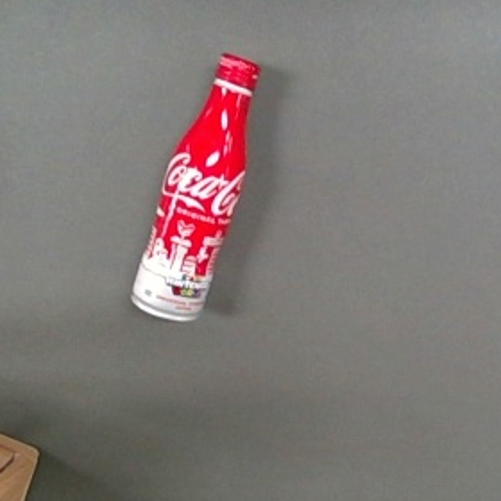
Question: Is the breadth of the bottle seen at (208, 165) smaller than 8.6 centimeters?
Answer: yes

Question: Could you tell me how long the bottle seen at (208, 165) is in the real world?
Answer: around 18.7 centimeters

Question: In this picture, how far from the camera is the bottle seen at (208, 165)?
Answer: around 46.0 centimeters

